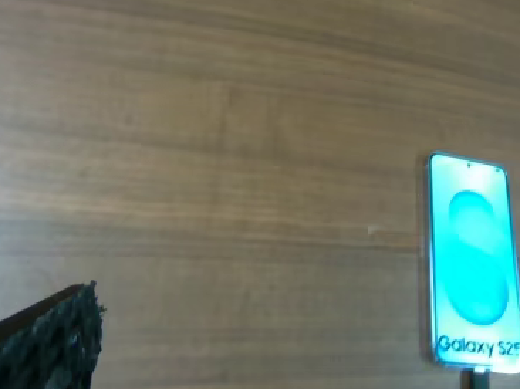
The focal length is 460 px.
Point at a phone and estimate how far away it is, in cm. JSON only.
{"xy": [475, 296], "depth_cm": 31.6}
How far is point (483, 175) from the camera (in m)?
0.36
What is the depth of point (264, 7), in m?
0.36
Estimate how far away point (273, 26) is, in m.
0.35
